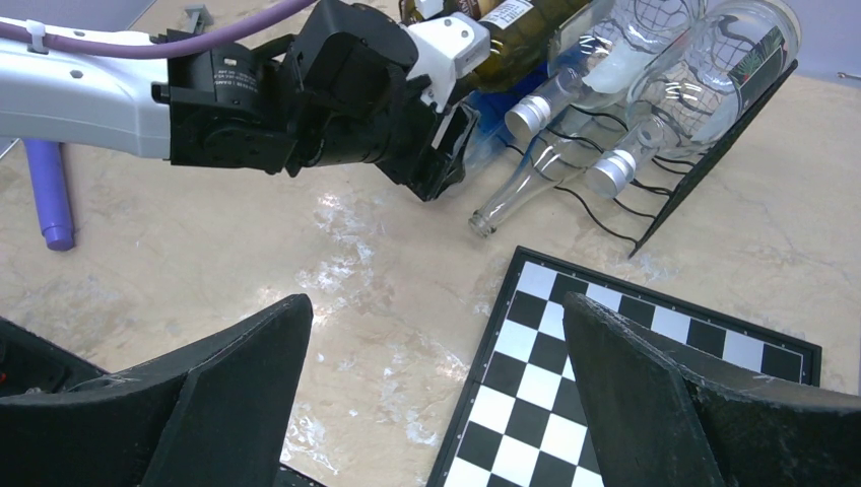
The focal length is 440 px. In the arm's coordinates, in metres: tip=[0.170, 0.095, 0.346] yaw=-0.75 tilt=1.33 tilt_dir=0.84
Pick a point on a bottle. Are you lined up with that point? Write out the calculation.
Bottle: pixel (694, 91)
Going straight down, the gripper lands at: (464, 439)
Error right in the picture ≈ 0.212 m
Error up in the picture ≈ 0.249 m
Picture right, in the arm's axes = (cos(yaw), sin(yaw)) = (cos(-0.75), sin(-0.75)) = (0.732, -0.682)
Picture up, in the arm's axes = (-sin(yaw), cos(yaw)) = (0.682, 0.732)
Move = error right × picture right + error up × picture up = 0.212 × (0.732, -0.682) + 0.249 × (0.682, 0.732) = (0.325, 0.038) m
Goal = tip + move = (0.170, 0.095) + (0.325, 0.038) = (0.495, 0.133) m
Distance to move = √(0.325² + 0.038²) = 0.327 m
Lined up (within 0.02 m)? 0.327 ≥ 0.02, so no
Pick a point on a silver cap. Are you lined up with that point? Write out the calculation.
Silver cap: pixel (611, 171)
Going straight down, the gripper lands at: (464, 439)
Error right in the picture ≈ 0.133 m
Error up in the picture ≈ 0.183 m
Picture right, in the arm's axes = (cos(yaw), sin(yaw)) = (cos(-0.75), sin(-0.75)) = (0.732, -0.682)
Picture up, in the arm's axes = (-sin(yaw), cos(yaw)) = (0.682, 0.732)
Move = error right × picture right + error up × picture up = 0.133 × (0.732, -0.682) + 0.183 × (0.682, 0.732) = (0.222, 0.043) m
Goal = tip + move = (0.170, 0.095) + (0.222, 0.043) = (0.392, 0.138) m
Distance to move = √(0.222² + 0.043²) = 0.226 m
Lined up (within 0.02 m)? 0.226 ≥ 0.02, so no
